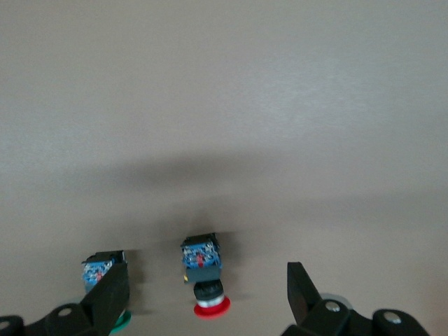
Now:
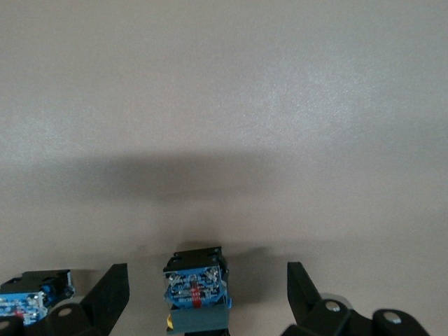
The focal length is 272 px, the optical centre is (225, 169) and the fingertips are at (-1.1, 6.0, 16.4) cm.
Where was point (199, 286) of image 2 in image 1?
[201, 255]
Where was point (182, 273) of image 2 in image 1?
[191, 247]
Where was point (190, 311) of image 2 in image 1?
[197, 270]
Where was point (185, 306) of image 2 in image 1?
[194, 267]
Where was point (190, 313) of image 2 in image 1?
[197, 270]
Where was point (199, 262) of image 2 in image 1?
[201, 241]
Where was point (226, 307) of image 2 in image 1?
[218, 267]
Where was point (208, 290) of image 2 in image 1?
[206, 257]
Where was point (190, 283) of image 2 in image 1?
[196, 253]
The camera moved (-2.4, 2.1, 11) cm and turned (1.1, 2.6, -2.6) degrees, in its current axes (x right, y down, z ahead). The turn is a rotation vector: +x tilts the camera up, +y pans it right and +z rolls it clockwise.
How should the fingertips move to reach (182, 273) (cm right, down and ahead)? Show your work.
Match in image 1: (191, 247)
Lens distortion: small
Corrected for the turn = (191, 247) rotated by (-1.1, -2.6, 2.6) degrees = (174, 251)
Shift in y = 251 − 273 = -22 px
Pixels from centre = 251 − 169 = 82 px
Depth = (focal length × move down − pixels from centre × move ahead) ÷ shift = (272 × 2.1 − 82 × 11) ÷ (-22) = (571.2 − 902) ÷ (-22) = -330.8 ÷ (-22) = 15.0 cm
Right of the camera = (x − centre x) × depth ÷ focal length = (182 − 225) × 15.0 ÷ 272 = -2.4 cm
Down from the camera = (y − centre y) × depth ÷ focal length = (273 − 169) × 15.0 ÷ 272 = 5.7 cm
Offset = (right, down, depth) − fingertips = (-2.4, 5.7, 15.0) − (-1.1, 6.0, 16.4) = (-1.3, -0.3, -1.4) cm
Between the fingers? yes
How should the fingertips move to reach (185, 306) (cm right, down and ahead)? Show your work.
Match in image 1: (194, 267)
Lens distortion: small
Corrected for the turn = (194, 267) rotated by (-1.1, -2.6, 2.6) degrees = (177, 272)
Shift in y = 272 − 306 = -34 px
Pixels from centre = 272 − 169 = 103 px
Depth = (focal length × move down − pixels from centre × move ahead) ÷ shift = (272 × 2.1 − 103 × 11) ÷ (-34) = (571.2 − 1133) ÷ (-34) = -561.8 ÷ (-34) = 16.5 cm
Right of the camera = (x − centre x) × depth ÷ focal length = (185 − 225) × 16.5 ÷ 272 = -2.4 cm
Down from the camera = (y − centre y) × depth ÷ focal length = (306 − 169) × 16.5 ÷ 272 = 8.3 cm
Offset = (right, down, depth) − fingertips = (-2.4, 8.3, 16.5) − (-1.1, 6.0, 16.4) = (-1.3, 2.3, 0.1) cm
Between the fingers? no
